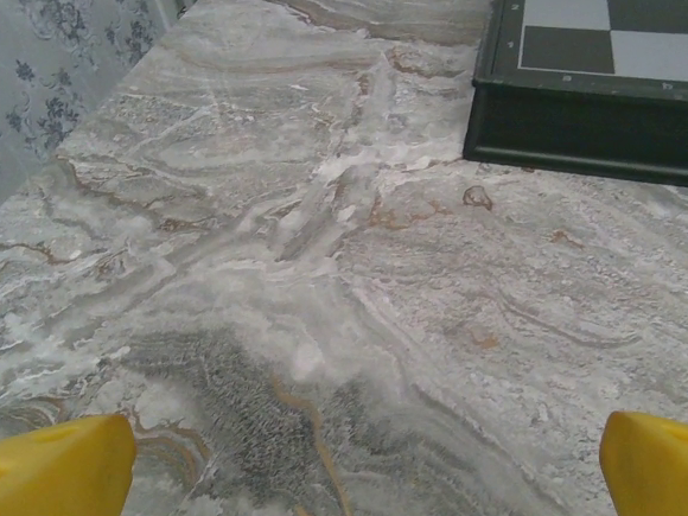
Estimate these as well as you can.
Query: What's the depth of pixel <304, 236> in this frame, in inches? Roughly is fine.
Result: That's 8 inches.
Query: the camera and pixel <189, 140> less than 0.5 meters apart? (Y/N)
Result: Y
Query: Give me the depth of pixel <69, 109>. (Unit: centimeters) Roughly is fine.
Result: It's 35 centimeters away.
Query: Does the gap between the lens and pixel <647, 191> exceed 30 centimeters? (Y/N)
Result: N
